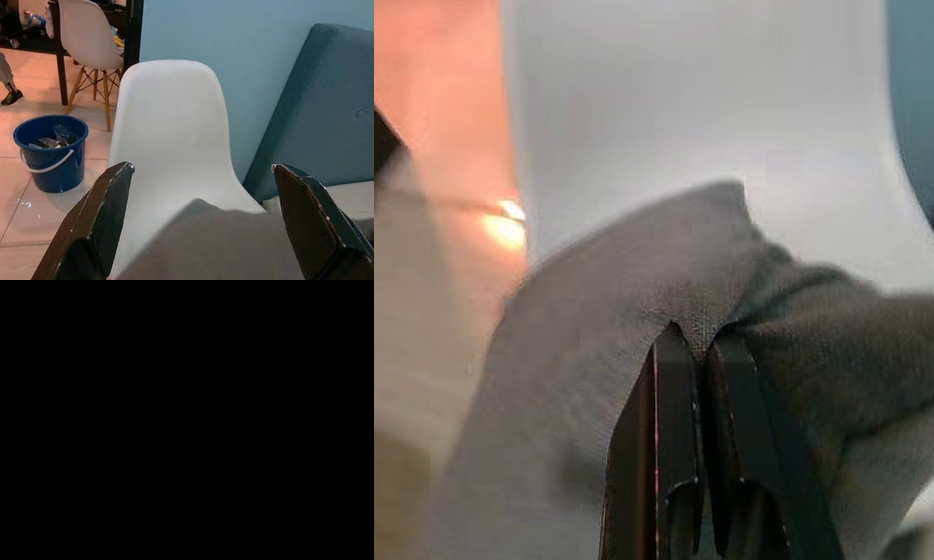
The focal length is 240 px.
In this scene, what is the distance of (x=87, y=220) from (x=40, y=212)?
43.08 inches

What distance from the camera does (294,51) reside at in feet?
2.023

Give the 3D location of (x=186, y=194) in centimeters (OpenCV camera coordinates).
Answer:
(-1.3, 14.9, 66.8)

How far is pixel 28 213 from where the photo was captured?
3.109ft

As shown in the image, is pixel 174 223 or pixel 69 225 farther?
pixel 174 223

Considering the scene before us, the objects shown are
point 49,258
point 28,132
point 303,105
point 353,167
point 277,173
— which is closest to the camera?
point 49,258

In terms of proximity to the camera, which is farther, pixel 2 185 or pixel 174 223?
pixel 2 185

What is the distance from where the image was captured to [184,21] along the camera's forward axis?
0.525 metres

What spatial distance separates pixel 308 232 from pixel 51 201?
1154 mm

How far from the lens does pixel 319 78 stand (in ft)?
1.936

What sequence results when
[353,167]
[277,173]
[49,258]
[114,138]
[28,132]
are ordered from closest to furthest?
[49,258]
[277,173]
[114,138]
[353,167]
[28,132]

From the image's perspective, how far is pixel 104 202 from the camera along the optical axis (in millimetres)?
77

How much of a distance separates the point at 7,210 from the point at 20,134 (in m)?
0.305

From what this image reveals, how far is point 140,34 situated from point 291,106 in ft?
1.409

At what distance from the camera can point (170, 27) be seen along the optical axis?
1.722ft

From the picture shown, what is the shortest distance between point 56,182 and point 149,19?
83.2 centimetres

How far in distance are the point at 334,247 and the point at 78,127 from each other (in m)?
1.188

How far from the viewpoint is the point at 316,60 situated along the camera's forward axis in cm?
58.2

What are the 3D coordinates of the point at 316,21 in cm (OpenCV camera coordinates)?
(30.1, -28.8, 58.1)

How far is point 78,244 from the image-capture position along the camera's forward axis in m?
0.066

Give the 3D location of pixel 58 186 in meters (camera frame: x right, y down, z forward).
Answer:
(-0.578, 0.201, 1.039)

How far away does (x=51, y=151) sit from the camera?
2.994 feet

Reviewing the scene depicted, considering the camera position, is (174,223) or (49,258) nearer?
(49,258)
